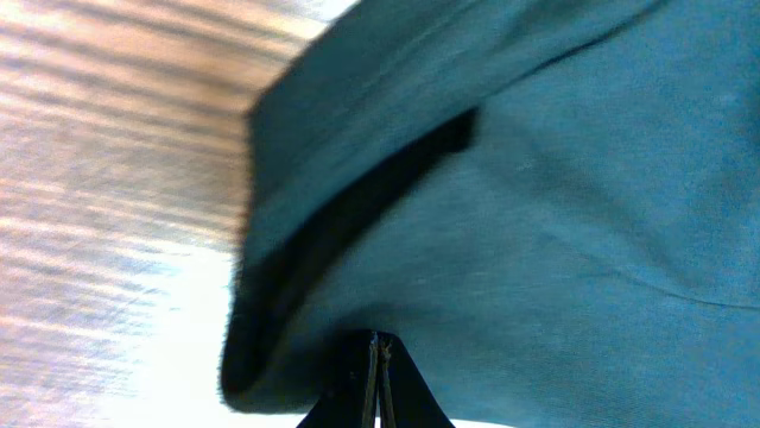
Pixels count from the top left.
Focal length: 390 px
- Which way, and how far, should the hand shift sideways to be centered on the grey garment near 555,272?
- Right: 0.060 m
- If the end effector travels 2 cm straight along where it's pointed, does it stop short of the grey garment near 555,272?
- Yes
